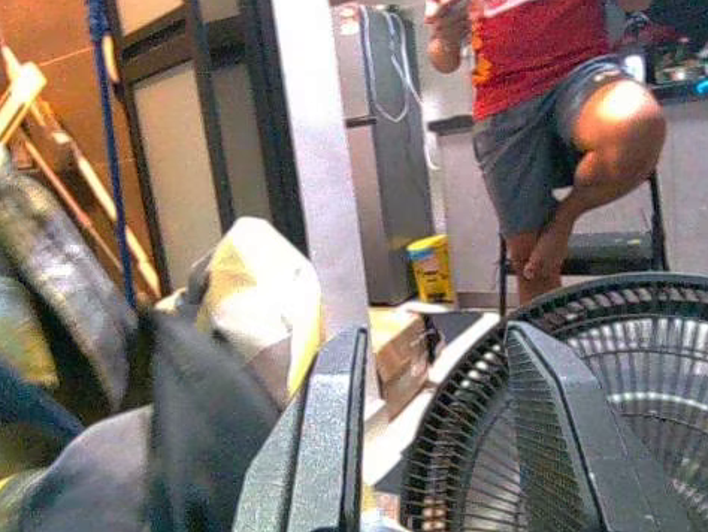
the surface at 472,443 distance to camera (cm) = 44.0
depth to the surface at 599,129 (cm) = 108.7
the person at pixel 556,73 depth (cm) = 127.3
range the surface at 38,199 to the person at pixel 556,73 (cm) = 125.3
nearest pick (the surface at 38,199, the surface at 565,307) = surface at 38,199
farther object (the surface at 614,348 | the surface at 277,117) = surface at 277,117
